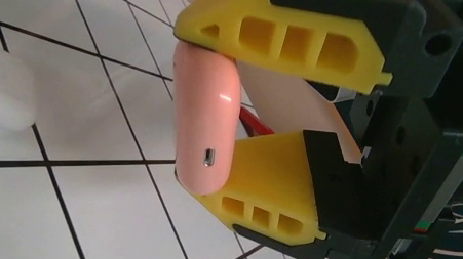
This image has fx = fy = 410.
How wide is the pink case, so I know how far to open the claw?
2.0 centimeters.

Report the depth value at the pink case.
12.6 centimeters.

